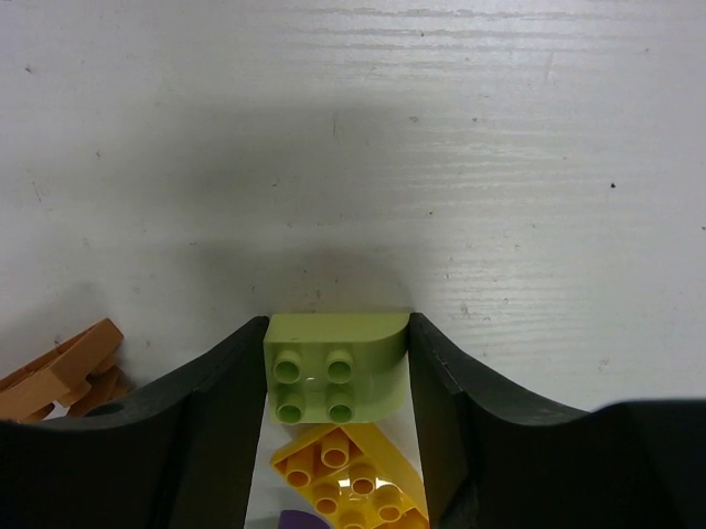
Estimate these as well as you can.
(1) what is distance of the surface at (x=250, y=313) to the camera
Measure in metres. Tell me briefly.
Solution: I'd say 0.152 meters.
(2) How much distance separates the camera from the surface at (x=462, y=169) (metres)? Tell me briefly.
Solution: 0.134 meters, roughly.
(3) Next, the distance between the surface at (x=221, y=435) and the surface at (x=250, y=313). Measure in metres. Tell me briefly.
Solution: Approximately 0.067 meters.
(4) Can you tell how far the surface at (x=677, y=405) is from the camera (metres)? Tell me briefly.
Solution: Depth: 0.033 meters.
